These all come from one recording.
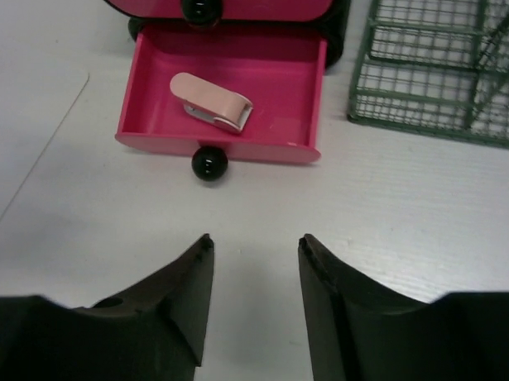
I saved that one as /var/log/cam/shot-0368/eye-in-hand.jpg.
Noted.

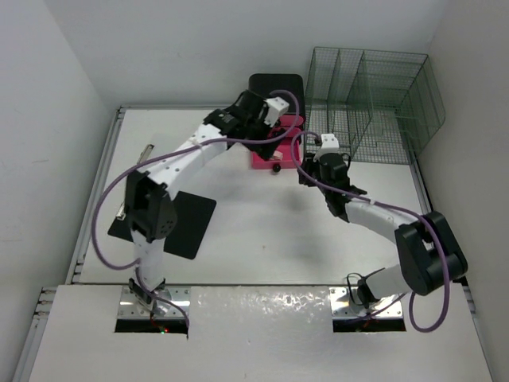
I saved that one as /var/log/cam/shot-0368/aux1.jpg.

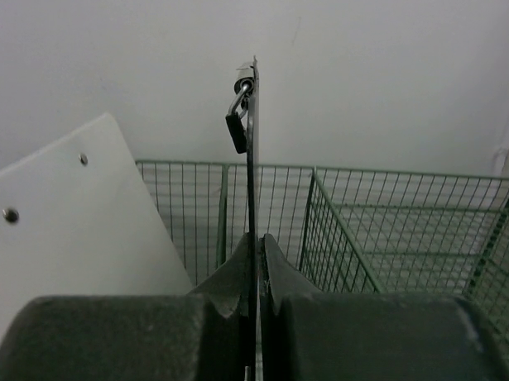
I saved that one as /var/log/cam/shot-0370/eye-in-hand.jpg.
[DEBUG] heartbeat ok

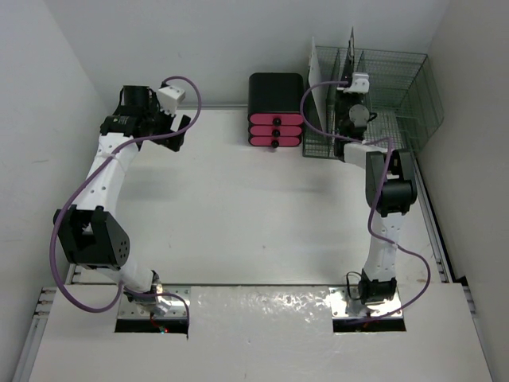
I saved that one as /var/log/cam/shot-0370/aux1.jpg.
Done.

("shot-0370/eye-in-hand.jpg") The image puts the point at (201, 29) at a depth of 275 millimetres.
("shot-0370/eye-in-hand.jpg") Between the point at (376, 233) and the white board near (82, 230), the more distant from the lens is the point at (376, 233).
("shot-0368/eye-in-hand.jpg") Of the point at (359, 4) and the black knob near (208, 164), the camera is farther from the point at (359, 4).
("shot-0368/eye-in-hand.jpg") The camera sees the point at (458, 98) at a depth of 264 millimetres.
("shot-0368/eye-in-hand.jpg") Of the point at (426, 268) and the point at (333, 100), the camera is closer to the point at (426, 268).
